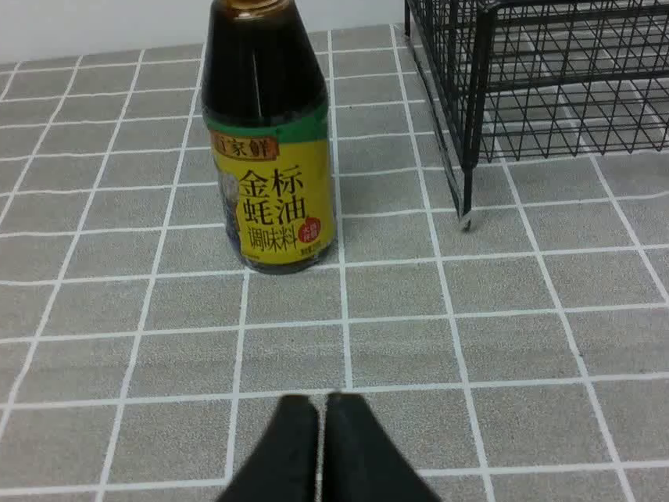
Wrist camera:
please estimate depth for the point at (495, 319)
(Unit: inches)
I'd estimate 12.7 in.

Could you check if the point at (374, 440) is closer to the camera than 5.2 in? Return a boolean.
True

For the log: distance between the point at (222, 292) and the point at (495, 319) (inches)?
Around 5.1 in.

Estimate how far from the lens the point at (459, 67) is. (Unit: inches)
14.2 in or so.

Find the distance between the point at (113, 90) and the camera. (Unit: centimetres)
Approximately 50.8 cm.

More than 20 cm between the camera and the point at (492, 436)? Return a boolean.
True

